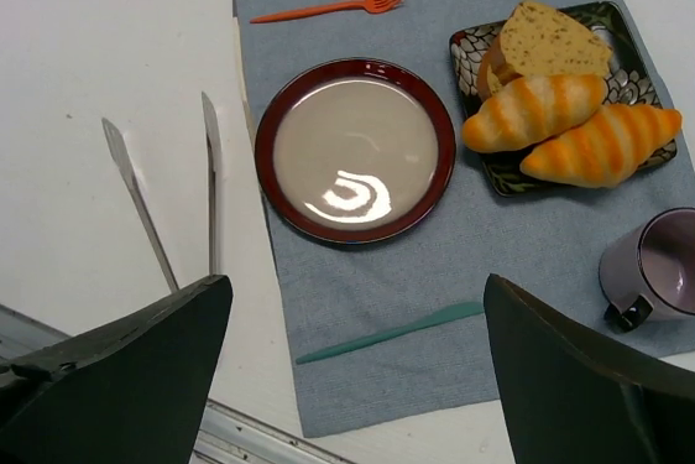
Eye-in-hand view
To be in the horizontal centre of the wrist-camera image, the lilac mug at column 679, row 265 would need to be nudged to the left.
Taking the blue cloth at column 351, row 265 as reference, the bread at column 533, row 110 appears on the right side in the photo.
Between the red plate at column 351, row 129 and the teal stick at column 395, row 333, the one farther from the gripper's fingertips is the red plate.
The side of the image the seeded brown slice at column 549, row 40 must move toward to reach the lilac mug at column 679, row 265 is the right.
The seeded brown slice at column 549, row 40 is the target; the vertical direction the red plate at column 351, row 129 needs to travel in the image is up.
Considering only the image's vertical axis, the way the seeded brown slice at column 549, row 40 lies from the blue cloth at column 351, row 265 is up.
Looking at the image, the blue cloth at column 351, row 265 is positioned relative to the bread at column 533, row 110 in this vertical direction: down.
